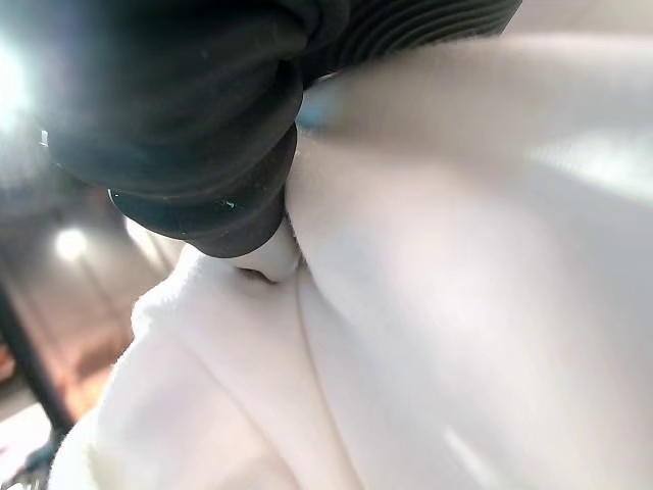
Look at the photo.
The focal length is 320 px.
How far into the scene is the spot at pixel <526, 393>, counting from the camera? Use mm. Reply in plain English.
The estimated depth of the spot at pixel <526, 393> from the camera is 65 mm.
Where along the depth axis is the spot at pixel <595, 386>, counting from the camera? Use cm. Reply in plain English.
Relative to the camera, the spot at pixel <595, 386> sits at a depth of 6.2 cm.
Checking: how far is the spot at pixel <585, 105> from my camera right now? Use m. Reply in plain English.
The spot at pixel <585, 105> is at a depth of 0.067 m.
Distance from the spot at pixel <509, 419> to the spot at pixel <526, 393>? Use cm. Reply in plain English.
A straight line from the spot at pixel <526, 393> to the spot at pixel <509, 419> would be 0.6 cm long.
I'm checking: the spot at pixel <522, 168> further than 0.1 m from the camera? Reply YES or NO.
NO
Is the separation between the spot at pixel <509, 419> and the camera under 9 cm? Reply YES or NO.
YES
